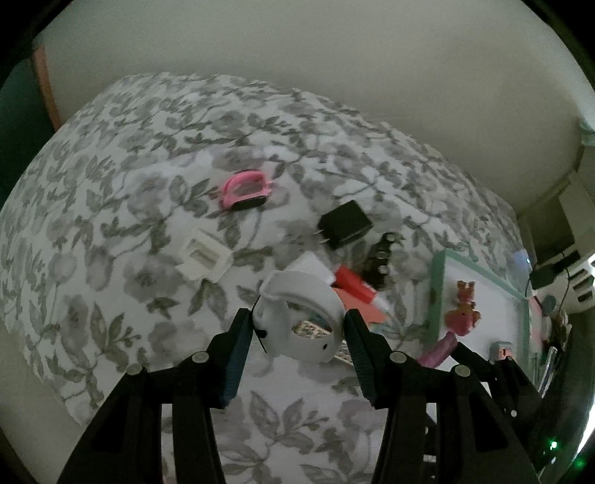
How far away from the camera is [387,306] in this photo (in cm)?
23.8

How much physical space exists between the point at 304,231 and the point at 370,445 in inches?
10.49

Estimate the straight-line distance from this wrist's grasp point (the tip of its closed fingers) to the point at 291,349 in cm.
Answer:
2.6

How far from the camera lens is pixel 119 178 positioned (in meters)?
0.25

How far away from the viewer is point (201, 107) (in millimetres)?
344

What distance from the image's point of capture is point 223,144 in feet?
1.01

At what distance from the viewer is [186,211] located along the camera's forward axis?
0.25 metres

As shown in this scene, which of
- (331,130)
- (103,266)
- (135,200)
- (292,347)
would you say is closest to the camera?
(292,347)

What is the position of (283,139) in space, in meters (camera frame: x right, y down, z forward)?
(-0.021, -0.185, 0.331)

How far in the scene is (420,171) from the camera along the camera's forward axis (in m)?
0.38

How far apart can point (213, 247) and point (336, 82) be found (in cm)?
46.3

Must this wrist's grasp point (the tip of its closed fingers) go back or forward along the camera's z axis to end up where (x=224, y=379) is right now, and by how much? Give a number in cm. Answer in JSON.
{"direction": "back", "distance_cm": 6.2}

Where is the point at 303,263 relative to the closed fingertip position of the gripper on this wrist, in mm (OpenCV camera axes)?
(7, -27, 96)

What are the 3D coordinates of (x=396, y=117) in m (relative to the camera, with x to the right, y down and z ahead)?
(0.238, -0.328, 0.434)

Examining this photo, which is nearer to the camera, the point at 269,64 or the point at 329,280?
the point at 329,280

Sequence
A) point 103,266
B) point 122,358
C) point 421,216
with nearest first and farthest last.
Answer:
1. point 122,358
2. point 103,266
3. point 421,216

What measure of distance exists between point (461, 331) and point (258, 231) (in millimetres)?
288

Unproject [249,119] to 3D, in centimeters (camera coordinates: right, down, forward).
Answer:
(-8.2, -23.9, 34.4)

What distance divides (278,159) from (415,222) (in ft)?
0.73

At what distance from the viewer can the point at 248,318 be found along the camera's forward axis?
0.373 ft

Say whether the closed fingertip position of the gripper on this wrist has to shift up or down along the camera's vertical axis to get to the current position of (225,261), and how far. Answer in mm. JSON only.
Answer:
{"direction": "up", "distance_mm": 29}

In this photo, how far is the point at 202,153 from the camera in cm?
27.9

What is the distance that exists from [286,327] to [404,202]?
0.901 feet

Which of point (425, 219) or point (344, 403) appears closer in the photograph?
point (344, 403)

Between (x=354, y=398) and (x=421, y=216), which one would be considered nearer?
(x=354, y=398)

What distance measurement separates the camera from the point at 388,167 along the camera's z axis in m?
0.35

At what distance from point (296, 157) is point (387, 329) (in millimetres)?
260
